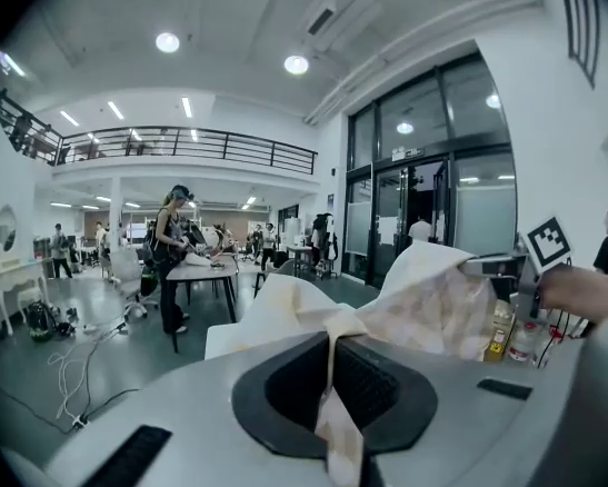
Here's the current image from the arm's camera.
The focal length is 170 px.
farther object (point (206, 312) | point (342, 100))	point (342, 100)
distance camera to point (427, 227)	2.3 m
point (369, 287) compared to point (252, 109), nearer	point (369, 287)
point (305, 100) depth value	4.2 m
point (465, 200) depth estimate	1.8 m
